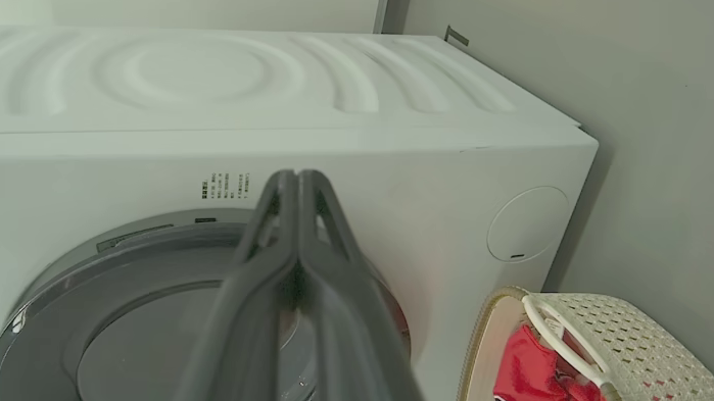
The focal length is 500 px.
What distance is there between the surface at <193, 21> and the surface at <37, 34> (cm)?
around 30.6 cm
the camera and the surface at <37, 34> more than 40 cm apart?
yes
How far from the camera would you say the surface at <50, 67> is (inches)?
around 21.4 in
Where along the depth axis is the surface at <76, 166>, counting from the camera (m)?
around 0.398 m
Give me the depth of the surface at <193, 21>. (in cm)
around 89.1 cm
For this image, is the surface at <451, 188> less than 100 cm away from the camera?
yes
